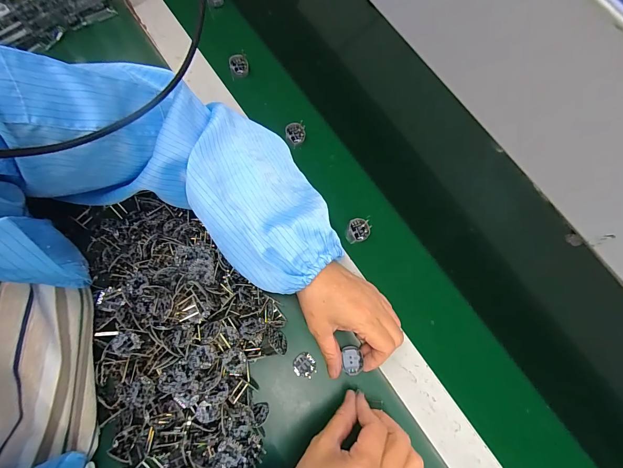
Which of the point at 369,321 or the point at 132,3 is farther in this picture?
the point at 132,3

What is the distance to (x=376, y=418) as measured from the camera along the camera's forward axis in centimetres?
28.1

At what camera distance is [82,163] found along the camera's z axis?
10.28 inches

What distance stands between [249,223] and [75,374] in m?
0.196

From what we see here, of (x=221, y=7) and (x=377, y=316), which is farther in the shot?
(x=221, y=7)

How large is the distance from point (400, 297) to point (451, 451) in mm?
169

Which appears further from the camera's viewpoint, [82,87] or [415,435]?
[415,435]

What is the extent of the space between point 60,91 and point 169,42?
0.881 feet

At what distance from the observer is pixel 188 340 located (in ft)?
0.989

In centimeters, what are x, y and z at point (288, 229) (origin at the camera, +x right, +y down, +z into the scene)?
(-2.2, -0.5, 29.5)

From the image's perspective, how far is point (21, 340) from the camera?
0.764 feet

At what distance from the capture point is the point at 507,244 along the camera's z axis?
0.774 metres

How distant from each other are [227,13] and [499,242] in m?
0.770

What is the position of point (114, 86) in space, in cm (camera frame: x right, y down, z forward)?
(-17.1, -12.8, 26.7)

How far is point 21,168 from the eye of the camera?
0.222 meters

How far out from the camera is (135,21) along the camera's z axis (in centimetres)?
44.4

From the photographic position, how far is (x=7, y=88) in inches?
7.99

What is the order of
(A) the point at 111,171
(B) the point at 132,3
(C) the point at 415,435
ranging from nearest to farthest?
(A) the point at 111,171 < (C) the point at 415,435 < (B) the point at 132,3

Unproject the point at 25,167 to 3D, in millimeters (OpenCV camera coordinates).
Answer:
(-207, -48, 223)

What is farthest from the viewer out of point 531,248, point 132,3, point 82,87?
point 531,248

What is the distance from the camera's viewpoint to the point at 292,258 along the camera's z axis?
0.957 ft

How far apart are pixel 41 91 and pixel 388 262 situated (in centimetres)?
37.5

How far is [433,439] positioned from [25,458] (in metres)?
0.359
